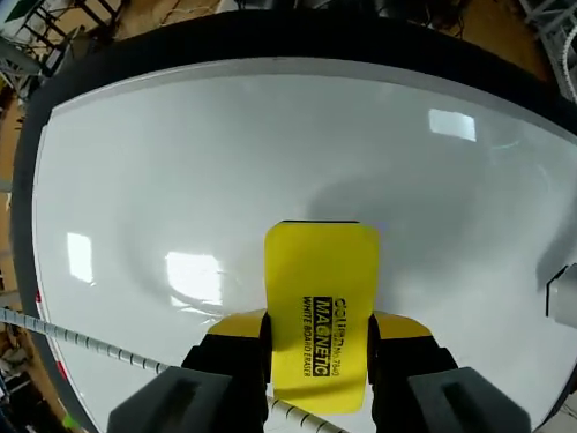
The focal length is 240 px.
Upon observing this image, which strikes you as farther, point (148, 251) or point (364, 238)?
point (148, 251)

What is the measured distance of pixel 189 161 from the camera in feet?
0.55

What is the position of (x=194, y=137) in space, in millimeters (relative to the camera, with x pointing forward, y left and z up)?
(167, 72, 58)

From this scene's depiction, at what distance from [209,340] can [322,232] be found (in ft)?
0.20

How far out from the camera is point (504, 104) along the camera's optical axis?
0.14m

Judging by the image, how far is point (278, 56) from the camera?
0.532 feet

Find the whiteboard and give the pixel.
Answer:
(234, 181)

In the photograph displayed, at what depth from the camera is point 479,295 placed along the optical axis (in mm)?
150

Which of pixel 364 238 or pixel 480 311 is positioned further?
pixel 480 311

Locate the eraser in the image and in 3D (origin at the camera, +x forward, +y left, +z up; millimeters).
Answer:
[322, 313], at (93, -13, -39)

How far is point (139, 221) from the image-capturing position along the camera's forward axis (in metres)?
0.17

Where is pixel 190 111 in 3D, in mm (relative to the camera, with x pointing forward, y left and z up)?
(167, 79, 80)

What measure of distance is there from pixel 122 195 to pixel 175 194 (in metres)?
0.06

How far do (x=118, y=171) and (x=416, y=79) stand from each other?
0.26 meters

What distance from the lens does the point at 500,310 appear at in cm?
14.8

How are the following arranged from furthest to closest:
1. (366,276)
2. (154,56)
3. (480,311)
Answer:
(154,56)
(480,311)
(366,276)

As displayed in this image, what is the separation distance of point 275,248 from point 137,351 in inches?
7.89

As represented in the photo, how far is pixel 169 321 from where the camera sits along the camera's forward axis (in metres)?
0.17

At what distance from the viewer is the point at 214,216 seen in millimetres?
166
